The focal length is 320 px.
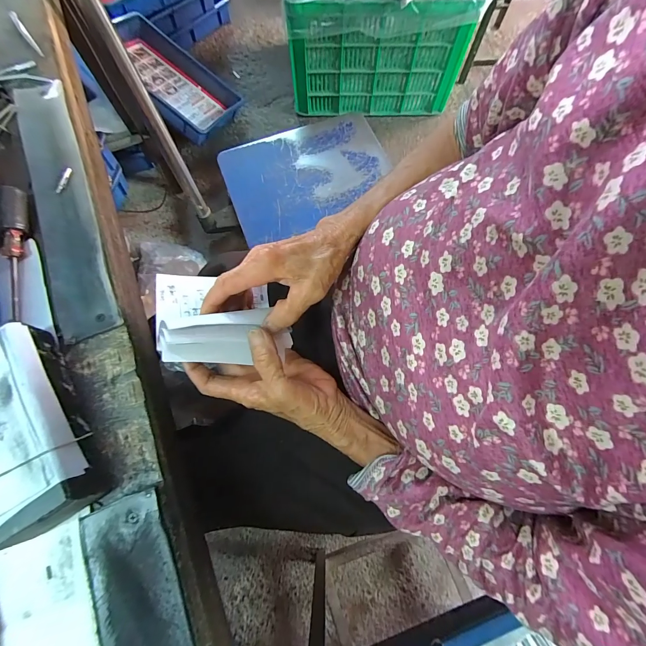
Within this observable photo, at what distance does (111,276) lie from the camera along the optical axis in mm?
314

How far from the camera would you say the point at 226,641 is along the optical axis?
249 mm

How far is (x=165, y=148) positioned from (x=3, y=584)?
846 mm

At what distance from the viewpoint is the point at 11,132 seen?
387 millimetres

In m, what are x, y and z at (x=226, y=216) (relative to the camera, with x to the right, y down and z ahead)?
(-0.322, -0.358, 1.086)

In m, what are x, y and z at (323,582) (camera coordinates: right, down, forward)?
(0.000, 0.480, 0.599)

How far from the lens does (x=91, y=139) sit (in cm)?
42.2

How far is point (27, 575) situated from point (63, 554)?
2.5 centimetres

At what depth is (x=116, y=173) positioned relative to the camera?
2.793 feet

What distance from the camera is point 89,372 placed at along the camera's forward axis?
0.932ft

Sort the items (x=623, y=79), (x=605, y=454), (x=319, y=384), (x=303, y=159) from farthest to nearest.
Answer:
(x=303, y=159), (x=319, y=384), (x=605, y=454), (x=623, y=79)

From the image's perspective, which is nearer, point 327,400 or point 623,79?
point 623,79

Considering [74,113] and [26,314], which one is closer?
[26,314]

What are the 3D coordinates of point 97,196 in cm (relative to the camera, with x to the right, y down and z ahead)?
(-25.0, -14.0, 35.9)

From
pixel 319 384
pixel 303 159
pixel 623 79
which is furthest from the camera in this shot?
pixel 303 159

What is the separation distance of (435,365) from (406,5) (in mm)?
1196

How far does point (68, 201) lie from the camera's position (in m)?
0.34

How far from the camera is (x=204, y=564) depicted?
27.0 centimetres

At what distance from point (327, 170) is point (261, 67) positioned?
86.4 centimetres

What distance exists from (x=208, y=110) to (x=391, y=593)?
5.590 feet

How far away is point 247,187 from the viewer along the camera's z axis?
104.1 centimetres

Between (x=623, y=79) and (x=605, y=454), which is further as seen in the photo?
(x=605, y=454)

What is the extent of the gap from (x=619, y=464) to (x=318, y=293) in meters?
0.20
